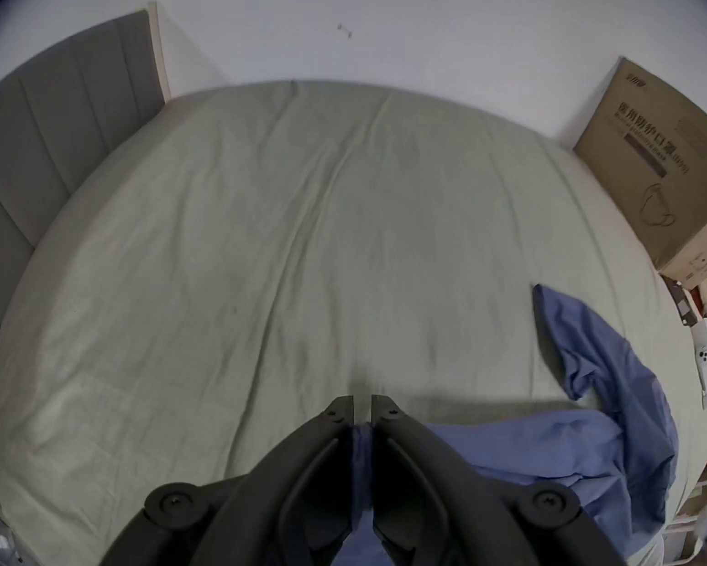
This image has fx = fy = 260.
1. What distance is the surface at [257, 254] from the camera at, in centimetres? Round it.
Approximately 25 centimetres
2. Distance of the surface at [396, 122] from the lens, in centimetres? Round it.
Approximately 47 centimetres
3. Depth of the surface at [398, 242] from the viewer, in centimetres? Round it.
Approximately 28 centimetres
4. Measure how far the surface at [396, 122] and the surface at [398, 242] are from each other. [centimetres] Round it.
Approximately 35 centimetres
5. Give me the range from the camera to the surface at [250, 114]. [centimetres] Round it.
Approximately 45 centimetres
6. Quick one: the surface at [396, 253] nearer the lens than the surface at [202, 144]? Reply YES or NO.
YES
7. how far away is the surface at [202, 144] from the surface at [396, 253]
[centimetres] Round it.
Approximately 40 centimetres
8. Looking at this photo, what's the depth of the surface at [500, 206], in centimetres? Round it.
Approximately 35 centimetres
